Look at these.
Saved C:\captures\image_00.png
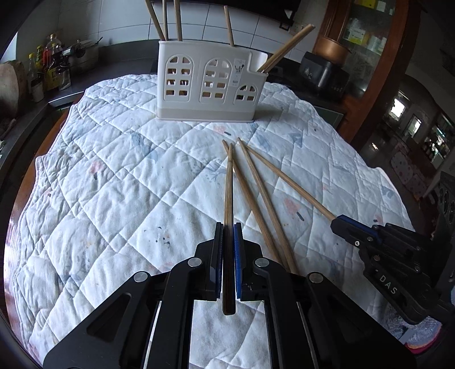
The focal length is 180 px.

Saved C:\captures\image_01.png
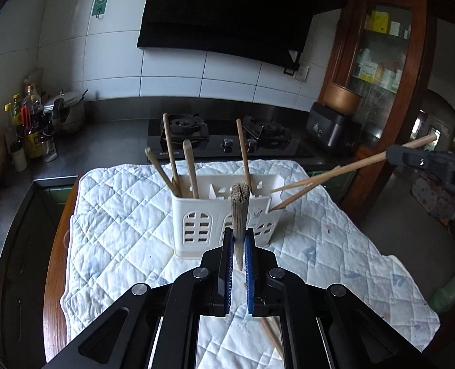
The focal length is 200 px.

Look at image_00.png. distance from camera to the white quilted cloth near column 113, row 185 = 181 mm
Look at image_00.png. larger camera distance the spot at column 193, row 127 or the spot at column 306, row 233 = The spot at column 193, row 127
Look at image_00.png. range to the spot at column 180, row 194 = 196 mm
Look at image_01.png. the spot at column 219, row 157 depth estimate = 737 mm
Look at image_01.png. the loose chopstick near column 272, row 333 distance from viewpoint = 242 mm
